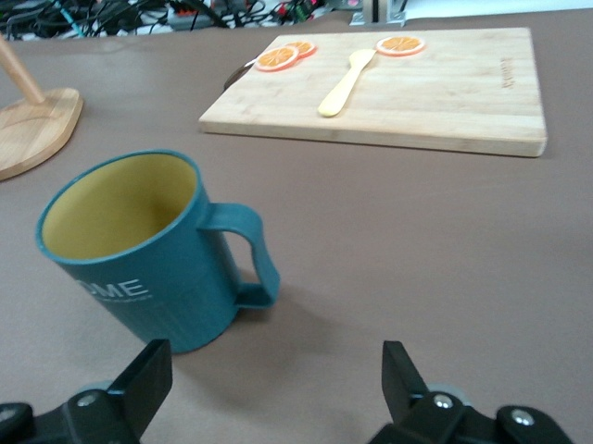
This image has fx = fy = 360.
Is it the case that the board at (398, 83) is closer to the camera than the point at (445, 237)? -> no
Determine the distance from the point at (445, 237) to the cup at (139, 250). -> 19.7 centimeters
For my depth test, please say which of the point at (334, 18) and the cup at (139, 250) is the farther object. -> the point at (334, 18)
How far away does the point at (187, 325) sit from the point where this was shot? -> 20.0 centimeters
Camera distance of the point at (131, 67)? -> 58.6 centimeters
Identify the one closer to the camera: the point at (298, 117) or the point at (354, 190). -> the point at (354, 190)
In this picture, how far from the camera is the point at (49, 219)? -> 18.0 centimeters
